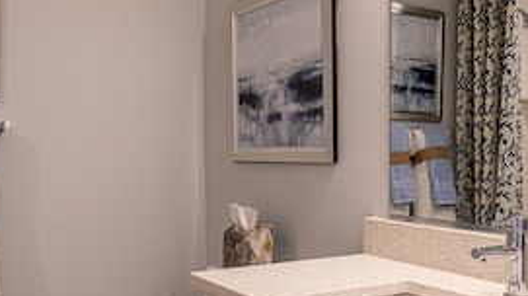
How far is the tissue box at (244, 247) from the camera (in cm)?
212.3
